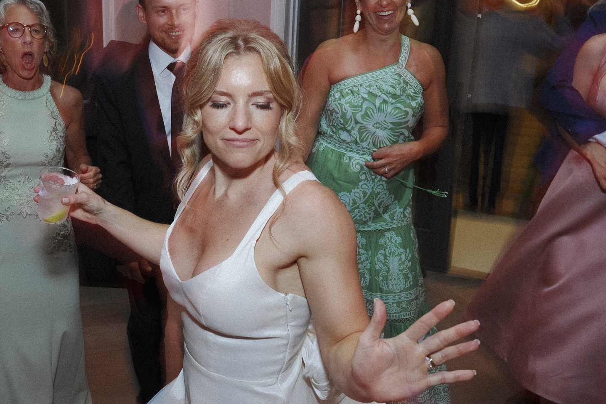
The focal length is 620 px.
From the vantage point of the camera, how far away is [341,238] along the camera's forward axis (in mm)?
885

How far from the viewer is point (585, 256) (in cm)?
168

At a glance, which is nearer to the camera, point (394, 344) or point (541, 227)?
point (394, 344)

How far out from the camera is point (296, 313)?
949mm

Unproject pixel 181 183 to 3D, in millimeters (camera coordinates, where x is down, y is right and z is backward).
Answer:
(-35, -232, -1154)

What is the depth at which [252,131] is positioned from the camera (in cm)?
95

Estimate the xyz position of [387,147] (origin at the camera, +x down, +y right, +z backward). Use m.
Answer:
(-0.15, 0.23, -1.71)

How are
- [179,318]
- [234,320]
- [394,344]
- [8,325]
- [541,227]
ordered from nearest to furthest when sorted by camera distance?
1. [394,344]
2. [234,320]
3. [179,318]
4. [8,325]
5. [541,227]

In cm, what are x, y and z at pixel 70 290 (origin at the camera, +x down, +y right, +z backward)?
(22, -59, -152)

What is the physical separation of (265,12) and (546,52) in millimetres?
1015

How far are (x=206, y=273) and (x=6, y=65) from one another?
0.81 meters

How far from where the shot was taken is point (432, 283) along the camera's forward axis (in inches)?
107

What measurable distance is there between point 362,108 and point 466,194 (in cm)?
153

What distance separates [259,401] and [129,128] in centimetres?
78

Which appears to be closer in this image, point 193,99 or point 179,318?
point 193,99

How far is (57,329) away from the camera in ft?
4.99

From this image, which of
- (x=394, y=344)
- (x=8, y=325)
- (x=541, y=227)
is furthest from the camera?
(x=541, y=227)

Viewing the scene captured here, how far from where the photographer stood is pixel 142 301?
1600 millimetres

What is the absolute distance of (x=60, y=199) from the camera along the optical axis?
103 cm

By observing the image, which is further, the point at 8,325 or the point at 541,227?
the point at 541,227

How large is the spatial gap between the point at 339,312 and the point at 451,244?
1.98 metres

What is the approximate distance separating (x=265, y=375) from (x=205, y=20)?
1311mm

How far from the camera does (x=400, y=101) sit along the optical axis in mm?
1673
